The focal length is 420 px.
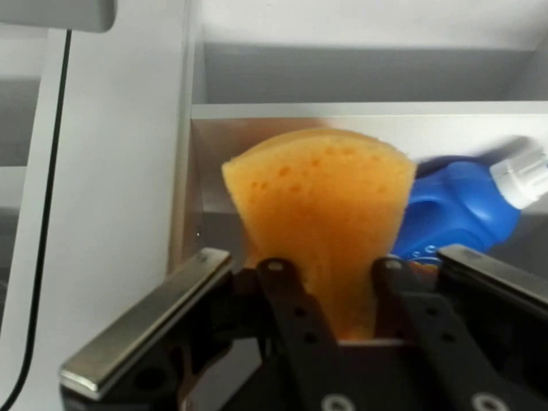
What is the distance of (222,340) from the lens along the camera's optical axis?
119 mm

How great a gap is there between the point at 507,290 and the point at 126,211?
0.127 m

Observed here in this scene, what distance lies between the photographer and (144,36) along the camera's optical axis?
20.8 centimetres

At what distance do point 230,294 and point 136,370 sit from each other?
0.142ft

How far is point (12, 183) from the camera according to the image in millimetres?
183

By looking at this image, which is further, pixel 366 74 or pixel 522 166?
pixel 366 74

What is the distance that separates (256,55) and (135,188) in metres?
0.172

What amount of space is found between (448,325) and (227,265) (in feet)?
0.208

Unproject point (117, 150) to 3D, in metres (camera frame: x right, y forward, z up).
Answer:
(-0.066, 0.171, 0.023)

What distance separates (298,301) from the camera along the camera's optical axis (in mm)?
104

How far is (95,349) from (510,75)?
0.350 m

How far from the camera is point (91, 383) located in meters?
0.078

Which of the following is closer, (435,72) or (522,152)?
(522,152)

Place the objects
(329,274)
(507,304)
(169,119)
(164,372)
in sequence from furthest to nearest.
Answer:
1. (169,119)
2. (329,274)
3. (507,304)
4. (164,372)

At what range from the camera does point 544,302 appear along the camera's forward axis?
0.361 feet

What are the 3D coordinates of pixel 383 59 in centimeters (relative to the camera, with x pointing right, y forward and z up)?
(7.8, 30.9, 10.5)

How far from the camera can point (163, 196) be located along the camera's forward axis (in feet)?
0.533

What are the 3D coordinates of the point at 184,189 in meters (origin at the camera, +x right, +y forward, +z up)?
(-0.037, 0.171, 0.007)

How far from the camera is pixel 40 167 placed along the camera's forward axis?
0.163 m

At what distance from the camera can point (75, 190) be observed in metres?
0.159

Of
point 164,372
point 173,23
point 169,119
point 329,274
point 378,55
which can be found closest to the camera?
point 164,372

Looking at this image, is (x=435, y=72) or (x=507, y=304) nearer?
(x=507, y=304)

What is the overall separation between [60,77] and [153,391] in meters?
0.162
